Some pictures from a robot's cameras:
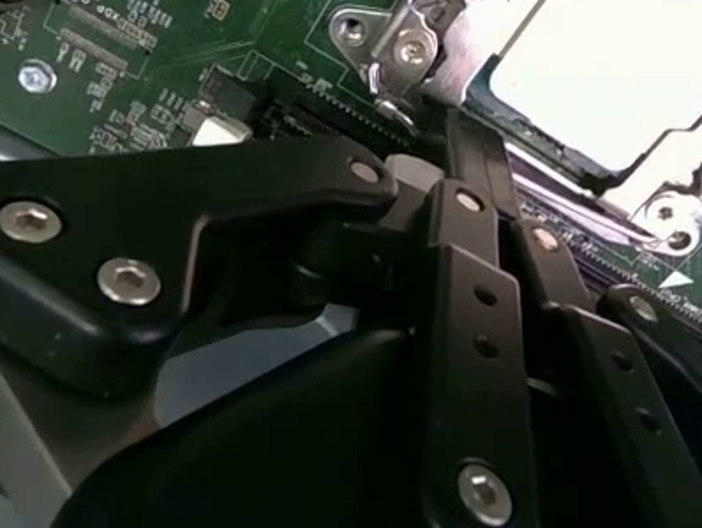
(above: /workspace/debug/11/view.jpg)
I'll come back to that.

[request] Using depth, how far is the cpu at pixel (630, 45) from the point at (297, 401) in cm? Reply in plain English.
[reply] The point at (297, 401) lies at a distance from the cpu at pixel (630, 45) of about 10.1 cm.
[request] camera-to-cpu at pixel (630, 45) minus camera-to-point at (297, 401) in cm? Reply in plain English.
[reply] The distance from the camera to the cpu at pixel (630, 45) exceeds that to the point at (297, 401) by 5.5 cm.
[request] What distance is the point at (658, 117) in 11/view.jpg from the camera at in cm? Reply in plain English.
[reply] The camera sees the point at (658, 117) in 11/view.jpg at a depth of 14.3 cm.
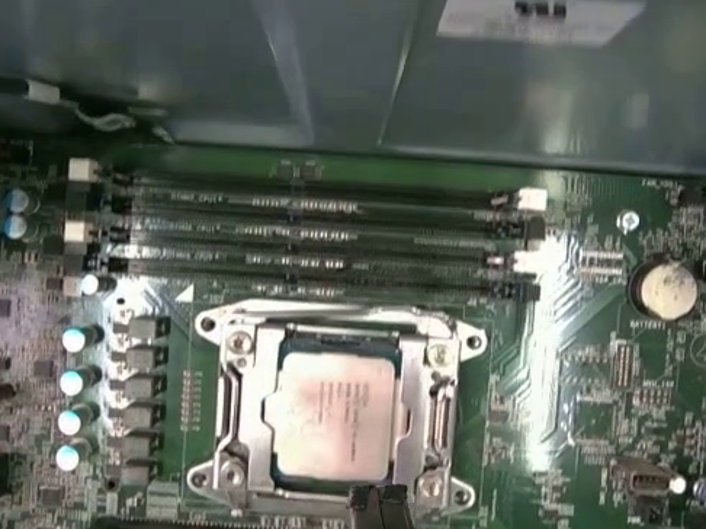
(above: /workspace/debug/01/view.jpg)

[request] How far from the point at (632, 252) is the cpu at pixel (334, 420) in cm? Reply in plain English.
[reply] The cpu at pixel (334, 420) and the point at (632, 252) are 12.3 cm apart.
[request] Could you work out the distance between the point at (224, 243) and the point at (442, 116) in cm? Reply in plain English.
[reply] The real-world distance between the point at (224, 243) and the point at (442, 116) is approximately 8.9 cm.
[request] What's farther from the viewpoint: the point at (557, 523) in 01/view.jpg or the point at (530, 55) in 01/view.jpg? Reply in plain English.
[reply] Between the point at (557, 523) in 01/view.jpg and the point at (530, 55) in 01/view.jpg, the one lying at greater depth is the point at (557, 523) in 01/view.jpg.
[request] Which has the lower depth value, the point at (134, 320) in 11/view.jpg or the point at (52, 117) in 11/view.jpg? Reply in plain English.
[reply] Of the two, the point at (134, 320) in 11/view.jpg and the point at (52, 117) in 11/view.jpg, the one nearest the camera is the point at (134, 320) in 11/view.jpg.
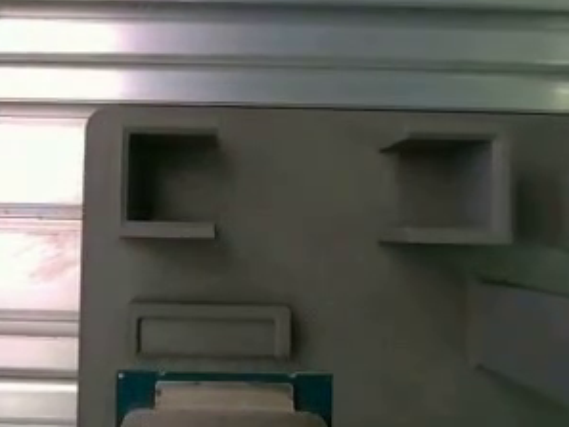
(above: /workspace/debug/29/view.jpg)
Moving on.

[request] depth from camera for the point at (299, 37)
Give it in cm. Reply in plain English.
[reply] The point at (299, 37) sits 29.0 cm from the camera.
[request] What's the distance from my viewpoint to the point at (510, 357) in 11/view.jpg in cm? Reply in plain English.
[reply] The camera sees the point at (510, 357) in 11/view.jpg at a depth of 8.4 cm.
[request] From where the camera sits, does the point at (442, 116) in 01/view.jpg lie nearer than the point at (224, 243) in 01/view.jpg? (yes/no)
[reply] yes
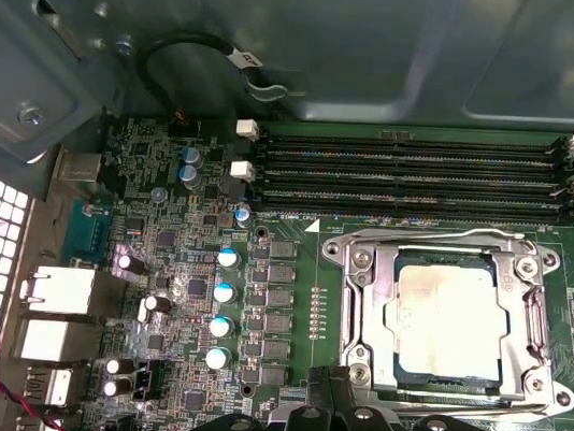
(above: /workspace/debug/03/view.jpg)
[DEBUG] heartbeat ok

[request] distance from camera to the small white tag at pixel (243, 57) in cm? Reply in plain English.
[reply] The small white tag at pixel (243, 57) sits 17.1 cm from the camera.
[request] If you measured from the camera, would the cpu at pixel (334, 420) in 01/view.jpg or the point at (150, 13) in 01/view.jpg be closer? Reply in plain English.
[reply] Comparing the cpu at pixel (334, 420) in 01/view.jpg with the point at (150, 13) in 01/view.jpg, the nearer to the camera is the point at (150, 13) in 01/view.jpg.
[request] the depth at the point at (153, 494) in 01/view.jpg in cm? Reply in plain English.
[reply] In camera coordinates, the point at (153, 494) in 01/view.jpg has a depth of 20.4 cm.
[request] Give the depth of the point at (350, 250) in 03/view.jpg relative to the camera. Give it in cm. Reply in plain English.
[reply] The point at (350, 250) in 03/view.jpg appears at a camera distance of 18.6 cm.
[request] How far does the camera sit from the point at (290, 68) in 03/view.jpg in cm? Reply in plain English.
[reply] The photo places the point at (290, 68) in 03/view.jpg at a depth of 17.7 cm.
